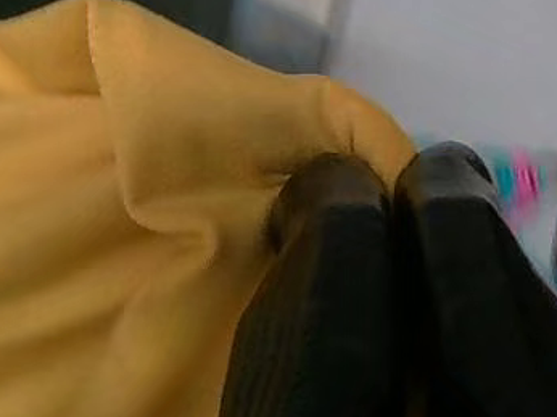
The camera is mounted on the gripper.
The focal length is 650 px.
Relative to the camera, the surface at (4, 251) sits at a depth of 96 mm.
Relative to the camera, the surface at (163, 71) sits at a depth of 93 mm.
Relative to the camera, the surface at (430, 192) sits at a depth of 77 mm.
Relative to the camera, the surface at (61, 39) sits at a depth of 96 mm.
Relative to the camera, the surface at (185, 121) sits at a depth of 92 mm.
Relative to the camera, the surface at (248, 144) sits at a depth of 92 mm.
